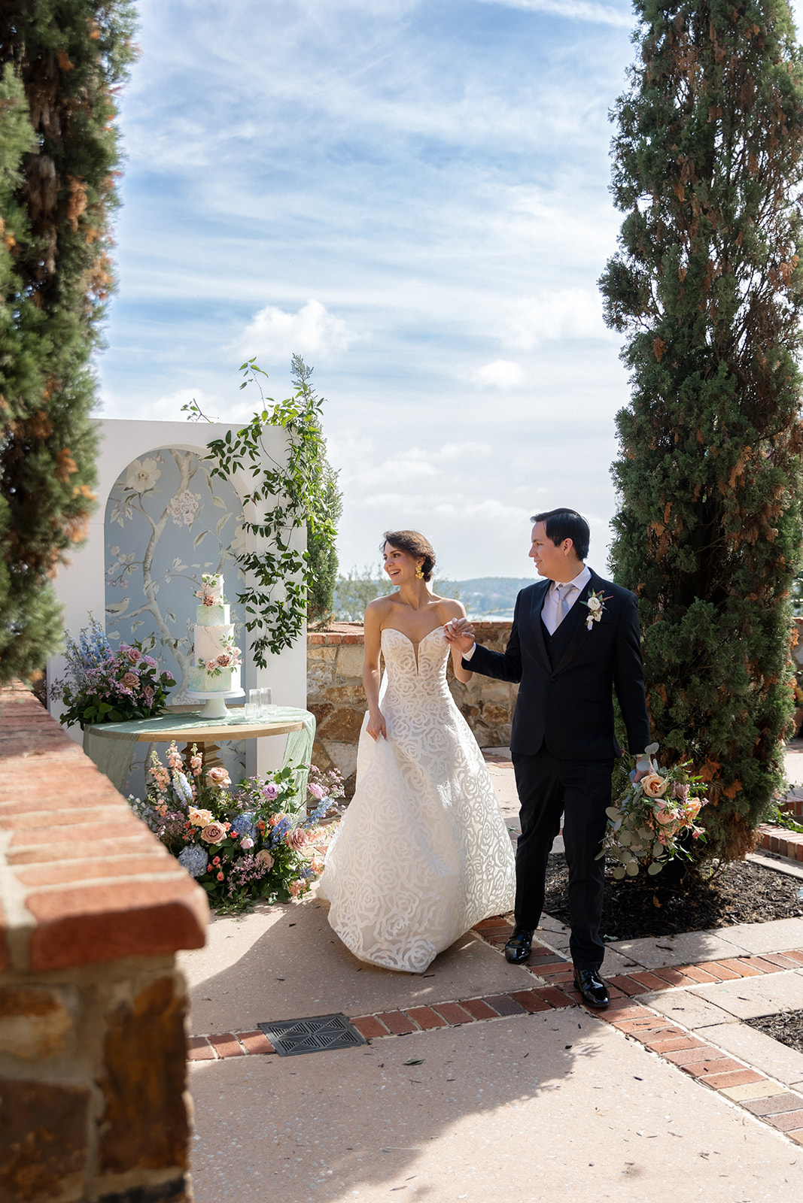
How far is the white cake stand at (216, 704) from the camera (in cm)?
556.6
